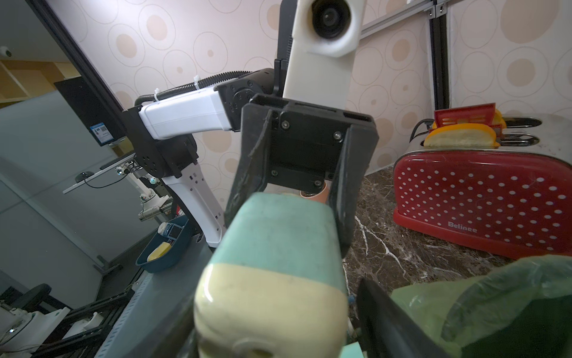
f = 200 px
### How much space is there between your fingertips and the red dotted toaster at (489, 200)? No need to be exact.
Around 41 cm.

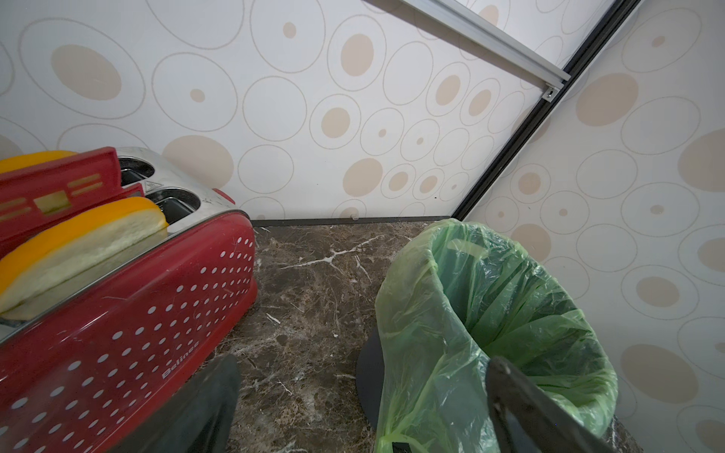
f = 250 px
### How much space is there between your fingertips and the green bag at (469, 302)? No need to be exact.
Around 32 cm.

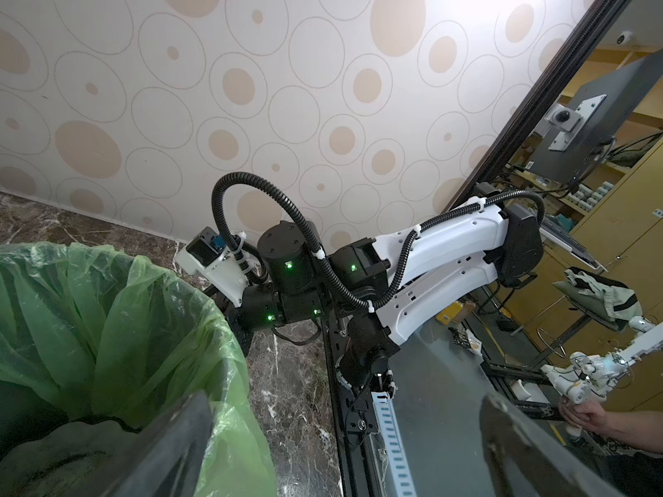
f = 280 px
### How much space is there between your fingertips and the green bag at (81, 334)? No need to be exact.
Around 24 cm.

